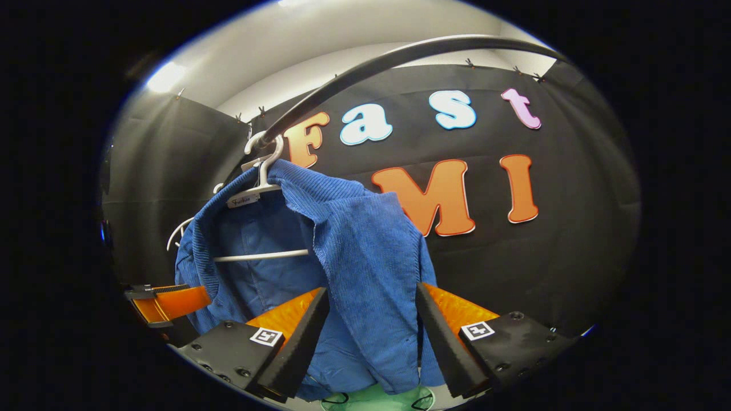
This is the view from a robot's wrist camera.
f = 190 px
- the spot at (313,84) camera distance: 0.848m
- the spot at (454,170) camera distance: 0.640m
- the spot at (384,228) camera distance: 0.240m
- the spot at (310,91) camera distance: 0.831m
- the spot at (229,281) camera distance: 0.231m
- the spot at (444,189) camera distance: 0.650m
